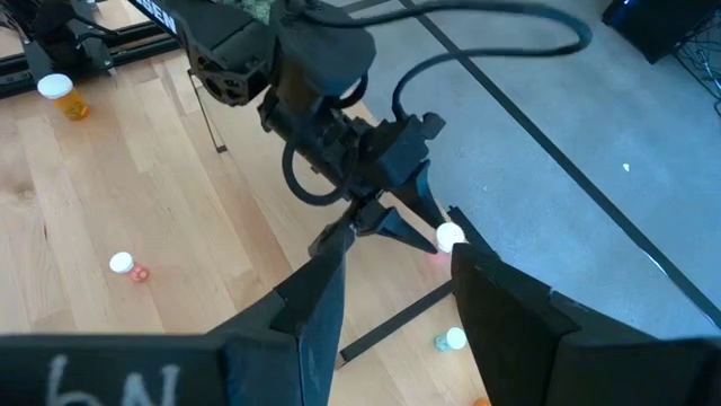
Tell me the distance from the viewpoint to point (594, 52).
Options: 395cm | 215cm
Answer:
215cm
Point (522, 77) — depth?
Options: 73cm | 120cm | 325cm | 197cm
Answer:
197cm
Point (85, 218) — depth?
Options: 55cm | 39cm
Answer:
55cm
